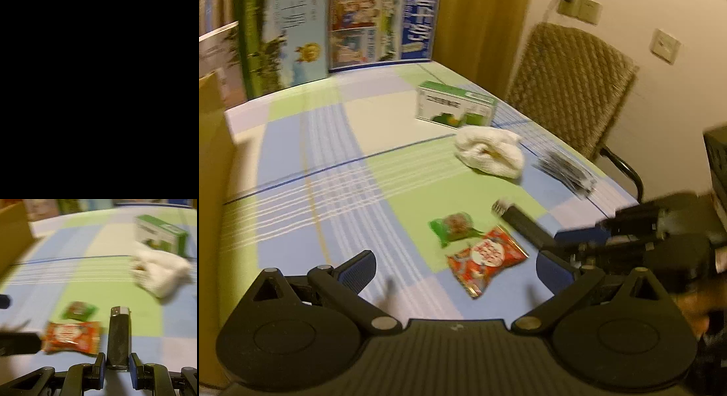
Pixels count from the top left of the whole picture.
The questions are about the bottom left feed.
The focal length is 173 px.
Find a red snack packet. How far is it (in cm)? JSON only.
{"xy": [72, 337], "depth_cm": 18.7}
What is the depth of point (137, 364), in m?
0.11
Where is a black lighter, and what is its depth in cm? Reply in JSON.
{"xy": [118, 338], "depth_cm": 15.8}
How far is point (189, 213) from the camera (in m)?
0.46
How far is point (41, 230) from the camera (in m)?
0.49
